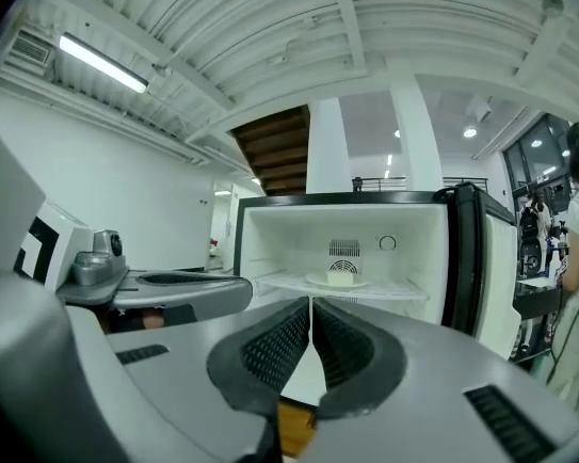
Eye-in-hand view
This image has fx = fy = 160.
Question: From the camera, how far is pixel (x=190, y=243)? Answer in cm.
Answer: 361.2 centimetres

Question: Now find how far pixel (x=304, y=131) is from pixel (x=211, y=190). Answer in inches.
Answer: 108.7 inches

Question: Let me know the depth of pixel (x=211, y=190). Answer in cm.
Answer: 391.5 centimetres

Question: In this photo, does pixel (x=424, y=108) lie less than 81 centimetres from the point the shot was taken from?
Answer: Nope

